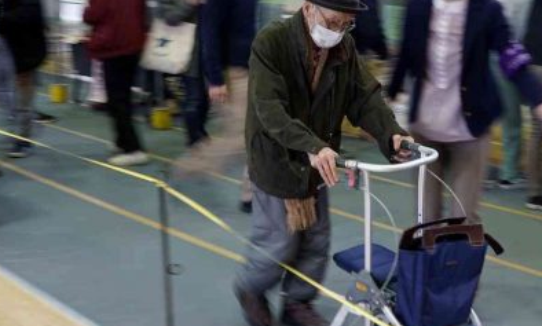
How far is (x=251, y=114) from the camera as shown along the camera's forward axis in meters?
2.64

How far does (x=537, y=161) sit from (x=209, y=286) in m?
2.09

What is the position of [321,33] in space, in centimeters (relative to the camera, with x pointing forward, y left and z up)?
(240, -15, 39)

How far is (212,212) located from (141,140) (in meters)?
1.80

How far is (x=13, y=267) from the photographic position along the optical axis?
3.72 meters

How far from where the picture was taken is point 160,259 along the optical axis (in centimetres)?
377

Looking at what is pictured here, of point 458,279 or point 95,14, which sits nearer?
point 458,279

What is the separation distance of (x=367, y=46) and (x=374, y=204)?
906 millimetres

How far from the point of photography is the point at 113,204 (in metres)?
4.56

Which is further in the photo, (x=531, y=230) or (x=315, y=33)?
(x=531, y=230)

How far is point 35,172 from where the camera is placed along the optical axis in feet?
17.1

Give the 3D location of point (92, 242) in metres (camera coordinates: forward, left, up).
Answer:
(3.98, 0.88, -0.39)

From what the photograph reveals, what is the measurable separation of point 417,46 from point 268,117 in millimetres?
823

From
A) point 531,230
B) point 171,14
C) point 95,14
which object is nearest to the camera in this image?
point 531,230

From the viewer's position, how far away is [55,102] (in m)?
7.61

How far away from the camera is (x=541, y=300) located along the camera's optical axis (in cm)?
324

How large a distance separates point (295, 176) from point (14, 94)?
11.4ft

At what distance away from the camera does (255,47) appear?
250 centimetres

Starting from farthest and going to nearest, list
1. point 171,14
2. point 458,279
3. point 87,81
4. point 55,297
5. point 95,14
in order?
point 87,81 → point 171,14 → point 95,14 → point 55,297 → point 458,279

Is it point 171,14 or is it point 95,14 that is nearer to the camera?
point 95,14

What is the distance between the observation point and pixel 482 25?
2814 mm

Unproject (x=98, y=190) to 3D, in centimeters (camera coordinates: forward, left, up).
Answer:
(482, 103, -16)

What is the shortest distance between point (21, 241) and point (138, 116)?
2992mm
